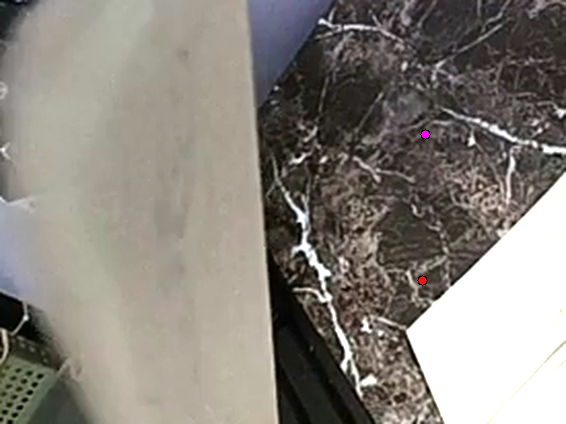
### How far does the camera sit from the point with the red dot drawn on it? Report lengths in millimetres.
447 mm

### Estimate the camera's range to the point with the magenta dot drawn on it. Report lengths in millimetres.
507 mm

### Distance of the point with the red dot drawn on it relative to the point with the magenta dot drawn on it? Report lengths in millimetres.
118 mm

